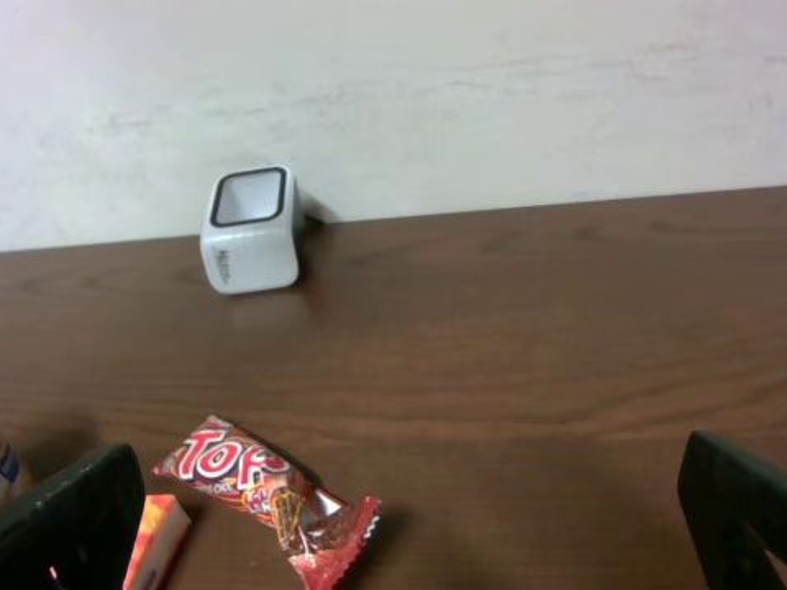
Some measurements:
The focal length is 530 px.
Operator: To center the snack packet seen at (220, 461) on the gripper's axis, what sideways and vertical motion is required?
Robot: 101 mm to the left, then 133 mm down
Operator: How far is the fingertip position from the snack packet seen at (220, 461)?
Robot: about 226 mm
